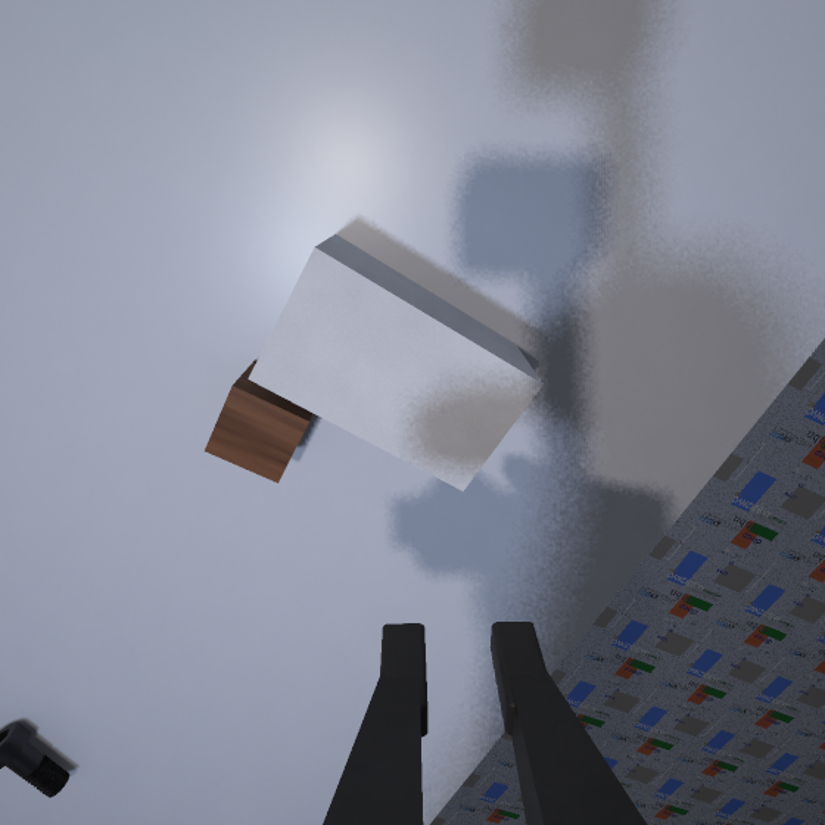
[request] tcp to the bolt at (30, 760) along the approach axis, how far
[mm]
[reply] 126 millimeters.
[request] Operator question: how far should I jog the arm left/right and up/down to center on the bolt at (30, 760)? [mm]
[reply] 259 millimeters to the left / 247 millimeters down.
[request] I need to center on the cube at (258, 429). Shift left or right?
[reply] Left.
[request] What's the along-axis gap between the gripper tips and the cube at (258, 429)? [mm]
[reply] 109 millimeters.
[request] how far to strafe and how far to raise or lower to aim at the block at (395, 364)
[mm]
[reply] 16 millimeters to the left / 37 millimeters up.
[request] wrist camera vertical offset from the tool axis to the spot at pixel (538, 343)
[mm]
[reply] 28 millimeters up.
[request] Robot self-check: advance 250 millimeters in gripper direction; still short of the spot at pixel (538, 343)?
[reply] No.
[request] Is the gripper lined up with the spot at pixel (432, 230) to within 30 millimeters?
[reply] No.
